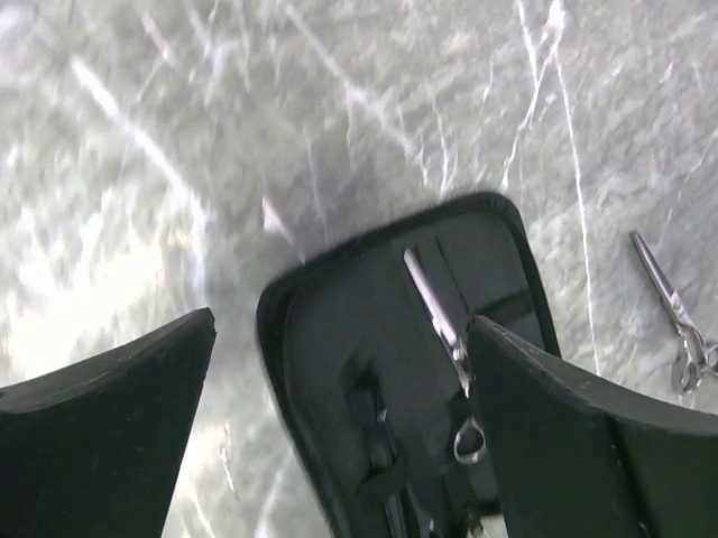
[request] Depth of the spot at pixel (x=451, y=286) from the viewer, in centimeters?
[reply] Around 28.3 centimeters
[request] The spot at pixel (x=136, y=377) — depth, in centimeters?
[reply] Around 9.8 centimeters
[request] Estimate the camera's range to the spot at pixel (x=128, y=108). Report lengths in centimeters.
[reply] Around 22.4 centimeters
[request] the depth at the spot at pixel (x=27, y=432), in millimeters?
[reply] Around 66 millimeters
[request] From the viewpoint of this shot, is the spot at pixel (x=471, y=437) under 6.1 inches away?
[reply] No
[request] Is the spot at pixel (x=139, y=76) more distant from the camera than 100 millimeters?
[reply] Yes
